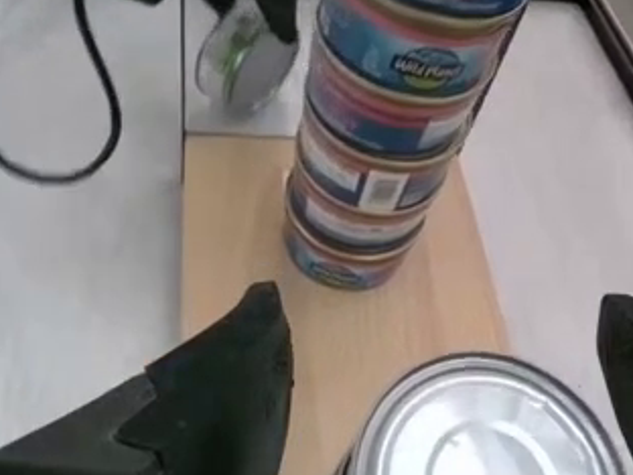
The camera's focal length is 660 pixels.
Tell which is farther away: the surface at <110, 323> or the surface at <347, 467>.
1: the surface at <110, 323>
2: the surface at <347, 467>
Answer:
1
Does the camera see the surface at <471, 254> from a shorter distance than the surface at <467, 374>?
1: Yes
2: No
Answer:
2
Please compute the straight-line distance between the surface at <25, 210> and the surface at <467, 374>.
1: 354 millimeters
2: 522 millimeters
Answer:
1
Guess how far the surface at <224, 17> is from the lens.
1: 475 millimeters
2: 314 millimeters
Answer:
1
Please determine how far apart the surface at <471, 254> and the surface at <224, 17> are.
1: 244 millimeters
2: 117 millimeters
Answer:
1
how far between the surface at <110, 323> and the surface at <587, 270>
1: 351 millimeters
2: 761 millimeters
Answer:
1
